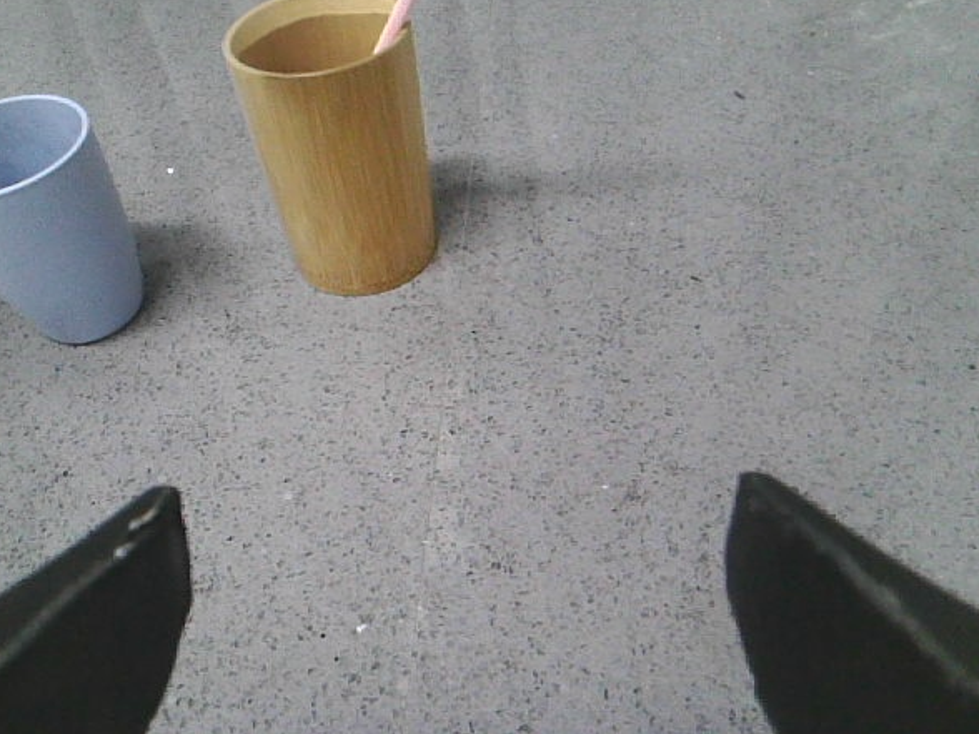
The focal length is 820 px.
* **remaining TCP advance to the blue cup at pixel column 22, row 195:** 23.8 cm
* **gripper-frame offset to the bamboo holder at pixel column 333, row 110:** left 5.6 cm, up 3.1 cm, forward 25.5 cm
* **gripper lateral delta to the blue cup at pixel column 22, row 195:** left 18.3 cm
